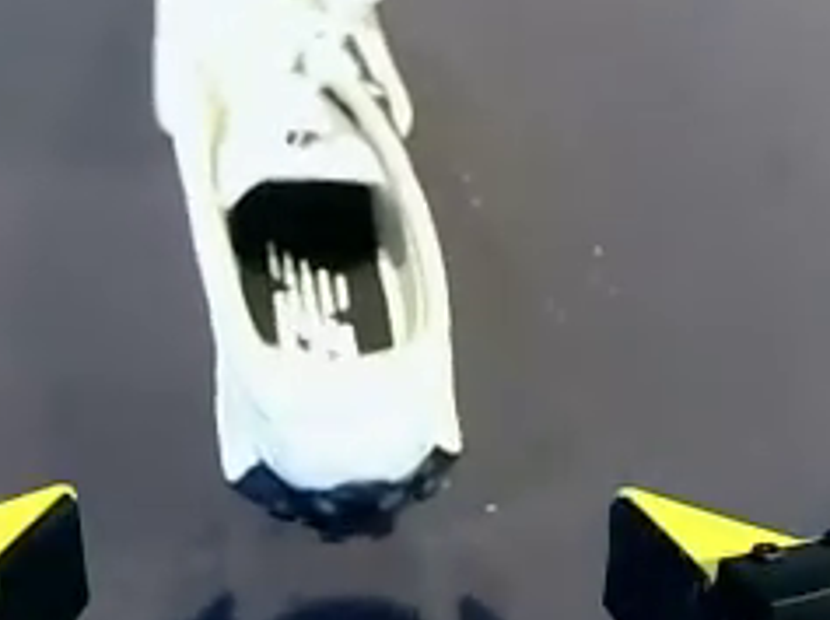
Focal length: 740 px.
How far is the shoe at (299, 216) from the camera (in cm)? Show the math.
Physical size: about 7.4 cm
Edges: (189, 231), (421, 200)
Size in pixels = sqrt((421 - 189)^2 + (231 - 200)^2) = 234 px
Depth = focal length * physical size / size in pixels = 740 * 7.4 / 234 = 23.4 cm
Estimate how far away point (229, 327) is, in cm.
20.7
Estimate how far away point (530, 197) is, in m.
0.33
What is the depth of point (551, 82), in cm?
36.2
